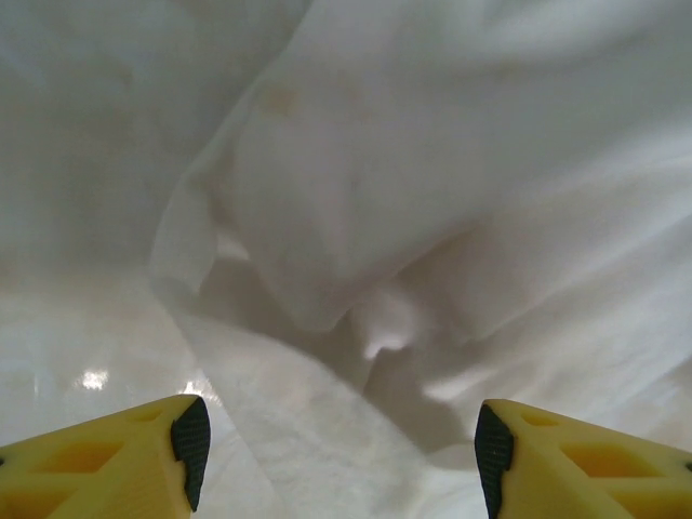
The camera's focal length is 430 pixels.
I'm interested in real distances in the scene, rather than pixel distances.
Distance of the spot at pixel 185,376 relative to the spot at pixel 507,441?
100 millimeters.

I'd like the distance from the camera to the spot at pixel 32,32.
108 millimeters.

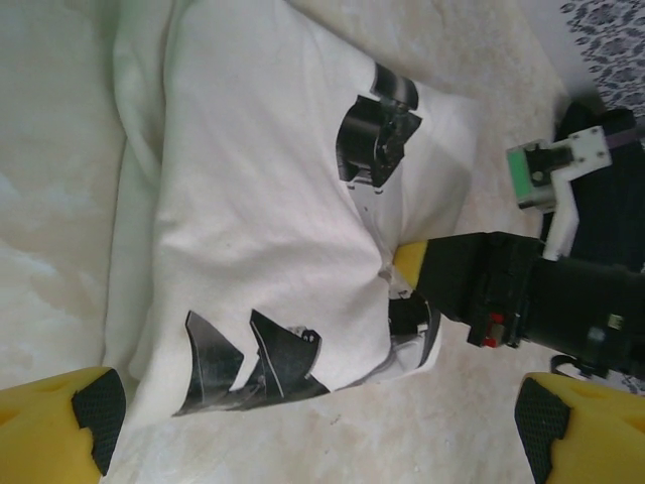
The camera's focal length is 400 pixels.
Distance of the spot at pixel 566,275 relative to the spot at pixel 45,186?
260 millimeters.

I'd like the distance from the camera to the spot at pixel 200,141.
172 millimeters.

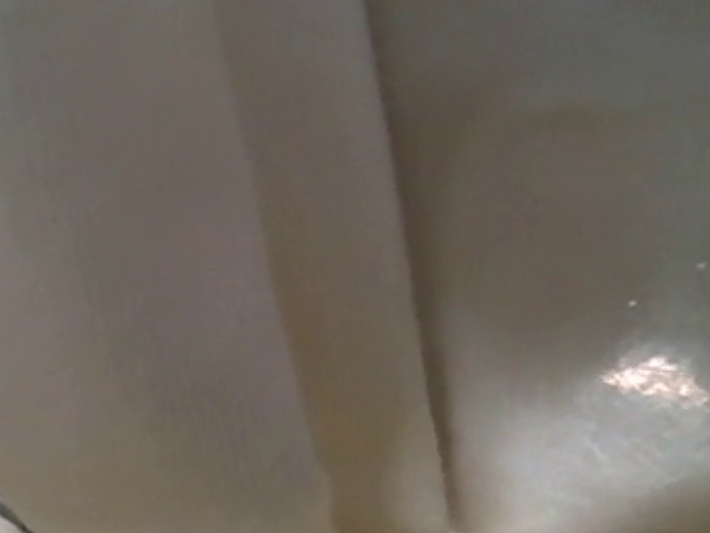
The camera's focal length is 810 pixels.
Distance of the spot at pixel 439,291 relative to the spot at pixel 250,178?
19 millimeters.

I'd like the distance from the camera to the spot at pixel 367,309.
75 millimeters.

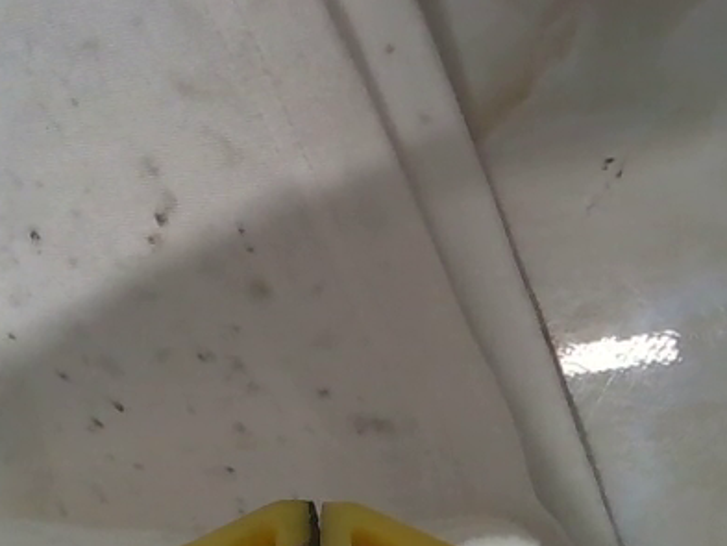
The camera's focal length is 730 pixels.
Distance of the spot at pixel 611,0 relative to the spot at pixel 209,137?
70 millimeters.

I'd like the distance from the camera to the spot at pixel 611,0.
101 millimeters.

